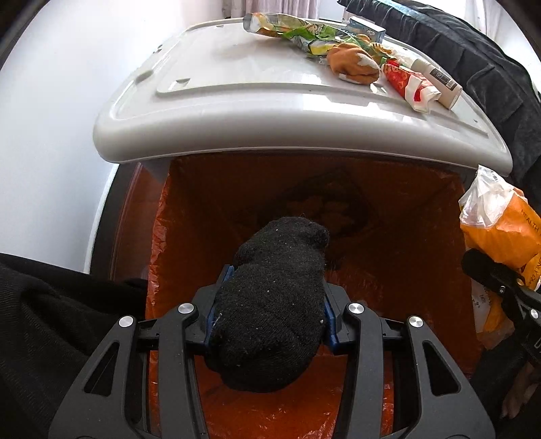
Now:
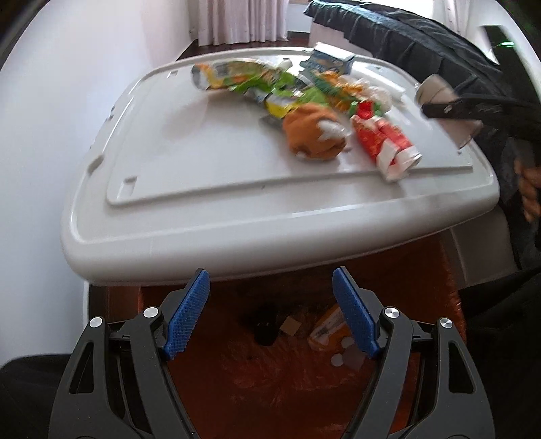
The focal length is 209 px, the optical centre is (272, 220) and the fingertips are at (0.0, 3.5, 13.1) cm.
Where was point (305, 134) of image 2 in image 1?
[347, 59]
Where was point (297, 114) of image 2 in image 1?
[339, 48]
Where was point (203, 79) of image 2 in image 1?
[254, 24]
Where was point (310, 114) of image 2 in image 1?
[351, 48]
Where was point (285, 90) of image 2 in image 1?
[328, 37]
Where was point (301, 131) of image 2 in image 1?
[343, 57]
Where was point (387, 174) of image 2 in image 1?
[413, 103]
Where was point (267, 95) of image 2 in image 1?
[310, 41]
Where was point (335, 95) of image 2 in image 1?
[369, 50]
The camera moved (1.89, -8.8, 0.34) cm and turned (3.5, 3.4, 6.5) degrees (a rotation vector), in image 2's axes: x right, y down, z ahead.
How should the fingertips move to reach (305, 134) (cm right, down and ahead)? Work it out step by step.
In image 1: (347, 59)
Lens distortion: too large to triangulate
Estimated depth ≈ 16.1 cm
Right of the camera ≈ 2.7 cm
Down from the camera ≈ -7.2 cm
From the fingertips = (right, down, depth) − fingertips = (2.7, -7.2, 16.1) − (0.0, 3.5, 13.1) = (2.7, -10.7, 3.0) cm
Between the fingers? no
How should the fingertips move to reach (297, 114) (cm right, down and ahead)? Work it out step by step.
In image 1: (339, 48)
Lens distortion: too large to triangulate
Estimated depth ≈ 16.8 cm
Right of the camera ≈ 2.2 cm
Down from the camera ≈ -9.5 cm
From the fingertips = (right, down, depth) − fingertips = (2.2, -9.5, 16.8) − (0.0, 3.5, 13.1) = (2.2, -13.0, 3.7) cm
Between the fingers? no
